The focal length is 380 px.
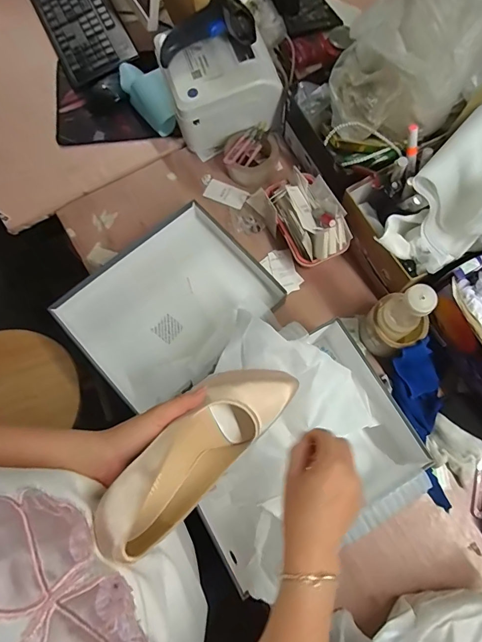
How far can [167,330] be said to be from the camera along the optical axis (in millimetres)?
669

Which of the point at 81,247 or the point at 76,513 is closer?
the point at 76,513

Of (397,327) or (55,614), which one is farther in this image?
(397,327)

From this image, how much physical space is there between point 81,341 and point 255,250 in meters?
0.333

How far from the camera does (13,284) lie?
152.7 cm

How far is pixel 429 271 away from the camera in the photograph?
1.810ft

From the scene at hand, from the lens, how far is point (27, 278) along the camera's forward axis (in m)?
1.529

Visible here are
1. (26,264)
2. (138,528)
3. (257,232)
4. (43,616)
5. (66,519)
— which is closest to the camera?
(43,616)

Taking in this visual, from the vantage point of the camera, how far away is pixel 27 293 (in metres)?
1.548

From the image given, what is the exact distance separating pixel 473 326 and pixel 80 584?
1.678ft

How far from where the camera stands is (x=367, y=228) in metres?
0.625

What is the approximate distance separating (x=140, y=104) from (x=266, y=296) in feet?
1.482

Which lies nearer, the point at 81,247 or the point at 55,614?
the point at 55,614

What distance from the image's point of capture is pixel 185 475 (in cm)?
40.4

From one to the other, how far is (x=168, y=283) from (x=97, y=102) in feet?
1.340

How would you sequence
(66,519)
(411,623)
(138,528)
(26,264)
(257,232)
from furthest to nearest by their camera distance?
(26,264) → (257,232) → (411,623) → (138,528) → (66,519)

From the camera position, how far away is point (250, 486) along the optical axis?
554 millimetres

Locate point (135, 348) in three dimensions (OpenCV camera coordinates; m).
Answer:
(-0.174, 0.045, 0.662)

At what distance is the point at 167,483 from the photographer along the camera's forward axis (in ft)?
1.284

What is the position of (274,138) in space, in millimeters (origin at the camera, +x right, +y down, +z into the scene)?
(64, -342, 714)

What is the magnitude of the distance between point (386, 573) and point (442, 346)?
1.163ft

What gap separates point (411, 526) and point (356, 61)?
0.745 meters

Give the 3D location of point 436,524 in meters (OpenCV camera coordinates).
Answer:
(0.297, 0.309, 0.558)
